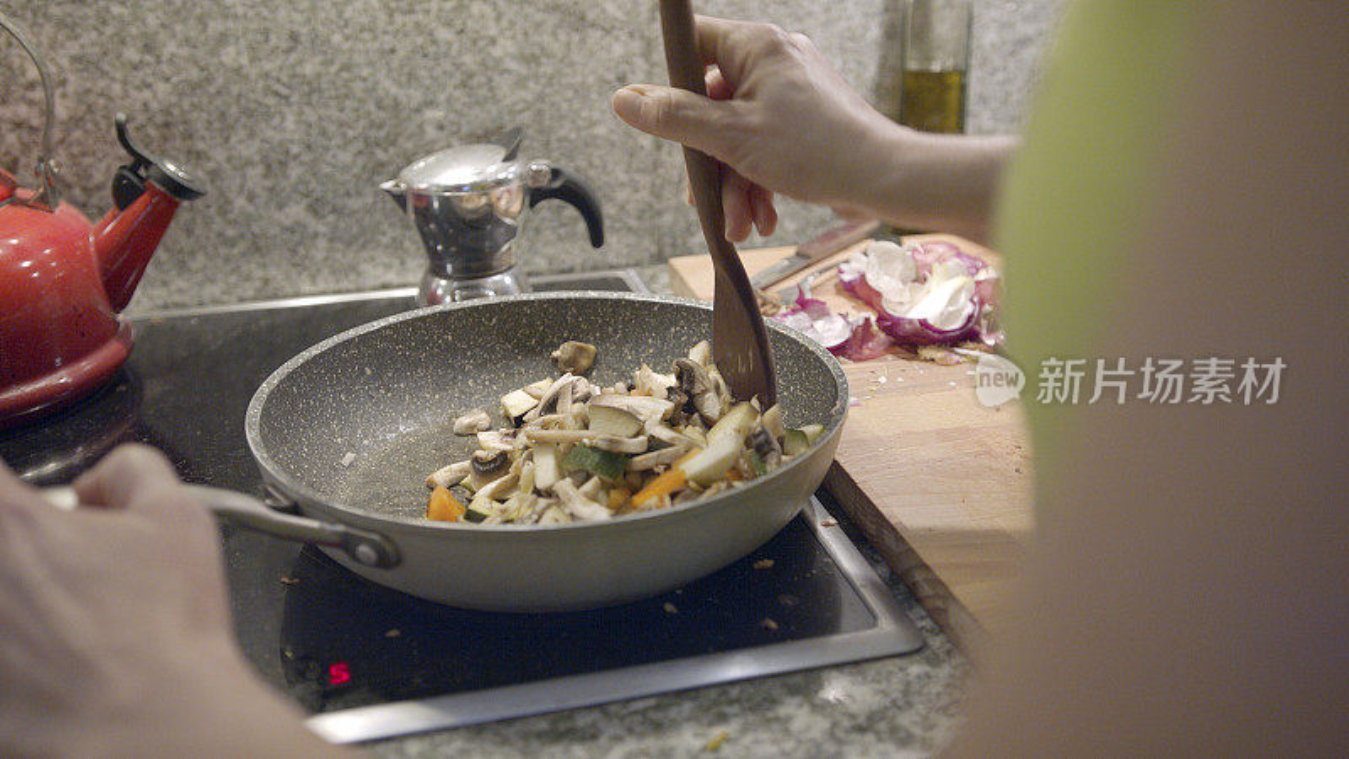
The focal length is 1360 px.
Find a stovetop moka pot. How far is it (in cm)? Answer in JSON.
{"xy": [481, 215], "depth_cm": 84.5}
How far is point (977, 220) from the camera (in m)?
0.68
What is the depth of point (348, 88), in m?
0.94
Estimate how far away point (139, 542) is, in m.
0.43
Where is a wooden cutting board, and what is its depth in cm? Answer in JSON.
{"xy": [923, 464], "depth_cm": 69.7}
